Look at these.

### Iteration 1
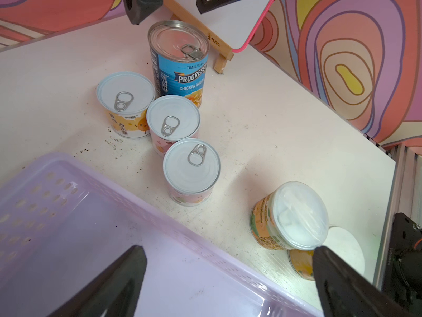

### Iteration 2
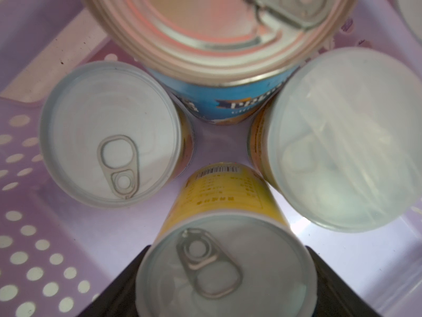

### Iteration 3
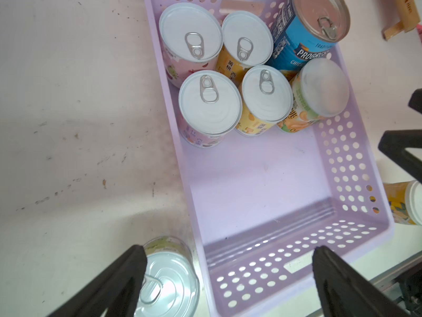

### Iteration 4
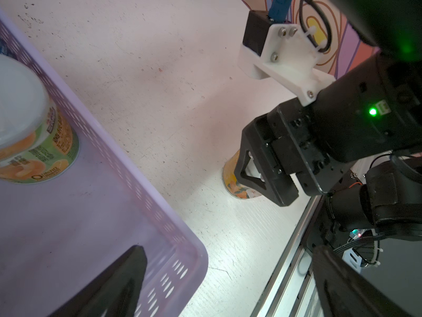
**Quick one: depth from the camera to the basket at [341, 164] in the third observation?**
about 27.1 centimetres

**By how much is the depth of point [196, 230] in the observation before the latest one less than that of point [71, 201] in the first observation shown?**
6.8 centimetres

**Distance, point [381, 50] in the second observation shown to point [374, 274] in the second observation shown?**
about 18.9 centimetres

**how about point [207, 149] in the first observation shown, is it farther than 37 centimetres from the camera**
nope

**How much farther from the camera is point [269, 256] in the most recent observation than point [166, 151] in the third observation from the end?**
14.1 centimetres

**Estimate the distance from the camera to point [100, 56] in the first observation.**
about 36.5 centimetres

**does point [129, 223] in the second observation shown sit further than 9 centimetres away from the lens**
yep

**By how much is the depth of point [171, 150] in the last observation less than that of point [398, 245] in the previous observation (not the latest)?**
5.6 centimetres

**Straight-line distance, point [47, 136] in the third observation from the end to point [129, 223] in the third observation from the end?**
about 9.2 centimetres

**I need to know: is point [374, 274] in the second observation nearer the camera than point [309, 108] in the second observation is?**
nope

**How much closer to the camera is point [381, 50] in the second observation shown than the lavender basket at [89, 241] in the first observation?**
16.2 centimetres

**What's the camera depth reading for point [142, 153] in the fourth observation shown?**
about 23.9 centimetres

